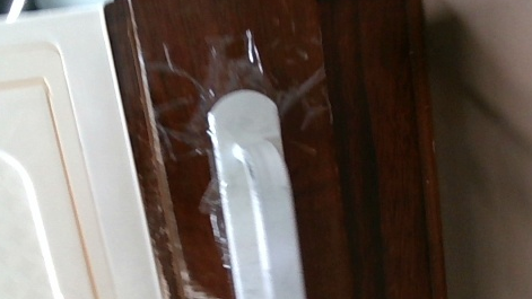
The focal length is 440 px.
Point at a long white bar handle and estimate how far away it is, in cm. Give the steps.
Pixel: (254, 185)
Opposite edges: (230, 266), (300, 255)
Apparent span = √((300 - 230)² + (266 - 255)²) = 71 px
Real span ≈ 2.9 cm
Distance from the camera = focal length × real span / apparent span = 440 × 2.9 / 71 = 18.0 cm
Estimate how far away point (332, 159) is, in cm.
21.2
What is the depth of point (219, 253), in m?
0.204
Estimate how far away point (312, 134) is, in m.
0.205
